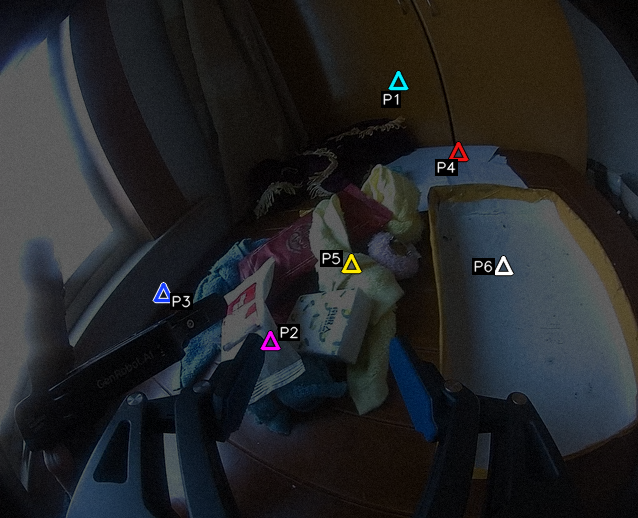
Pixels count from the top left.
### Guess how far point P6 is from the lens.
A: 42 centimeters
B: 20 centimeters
B

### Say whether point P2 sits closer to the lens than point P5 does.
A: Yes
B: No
A

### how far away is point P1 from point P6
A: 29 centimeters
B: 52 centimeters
B

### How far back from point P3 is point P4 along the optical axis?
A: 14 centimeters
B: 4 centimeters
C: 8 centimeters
C

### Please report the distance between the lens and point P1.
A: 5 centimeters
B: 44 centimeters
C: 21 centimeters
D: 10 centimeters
B

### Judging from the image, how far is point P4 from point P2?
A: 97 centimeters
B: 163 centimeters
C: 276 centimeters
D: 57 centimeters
D

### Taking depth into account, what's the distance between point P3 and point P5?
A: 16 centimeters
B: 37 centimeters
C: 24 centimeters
B

